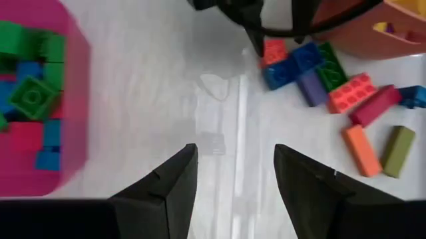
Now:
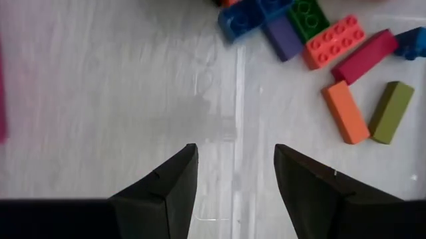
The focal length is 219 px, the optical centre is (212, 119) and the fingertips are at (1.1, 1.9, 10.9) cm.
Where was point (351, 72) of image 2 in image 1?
[365, 117]
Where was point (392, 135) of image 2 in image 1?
[400, 170]
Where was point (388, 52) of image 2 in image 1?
[393, 102]
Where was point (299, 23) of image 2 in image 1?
[325, 78]
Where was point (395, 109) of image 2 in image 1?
[402, 149]
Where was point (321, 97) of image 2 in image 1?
[340, 136]
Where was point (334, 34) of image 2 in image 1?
[351, 87]
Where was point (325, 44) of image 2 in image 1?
[344, 95]
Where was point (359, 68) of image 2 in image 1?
[371, 114]
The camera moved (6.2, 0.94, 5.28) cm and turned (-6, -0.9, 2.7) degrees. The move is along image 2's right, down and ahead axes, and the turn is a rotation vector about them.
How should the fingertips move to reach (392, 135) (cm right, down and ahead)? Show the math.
Match in image 1: (400, 170)
Lens distortion: small
With the camera's turn undone = (400, 170) rotated by (6, 0.9, -2.7) degrees = (405, 138)
Disparity in x = 405 - 392 = 13 px
Pixels from centre = 405 - 212 = 193 px
Depth = (focal length * move right - pixels from centre * move ahead) / disparity = (219 * 6.2 - 193 * 5.28) / 13 = (1357.8 - 1019.04) / 13 = 338.76 / 13 = 26.1 cm
Right of the camera ≈ 21.8 cm
Down from the camera ≈ 1.9 cm
Offset = (right, down, depth) - fingertips = (21.8, 1.9, 26.1) - (1.1, 1.9, 10.9) = (20.7, 0.0, 15.2) cm
Would closing now pinch that exact spot? no
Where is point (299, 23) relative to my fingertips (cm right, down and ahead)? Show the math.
Match in image 1: (325, 78)
Lens distortion: small
With the camera's turn undone = (325, 78) rotated by (6, 0.9, -2.7) degrees = (330, 48)
Disparity in x = 330 - 299 = 31 px
Pixels from centre = 330 - 212 = 118 px
Depth = (focal length * move right - pixels from centre * move ahead) / disparity = (219 * 6.2 - 118 * 5.28) / 31 = (1357.8 - 623.04) / 31 = 734.76 / 31 = 23.7 cm
Right of the camera ≈ 9.6 cm
Down from the camera ≈ -10.6 cm
Offset = (right, down, depth) - fingertips = (9.6, -10.6, 23.7) - (1.1, 1.9, 10.9) = (8.5, -12.5, 12.8) cm
Would closing now pinch that exact spot? no
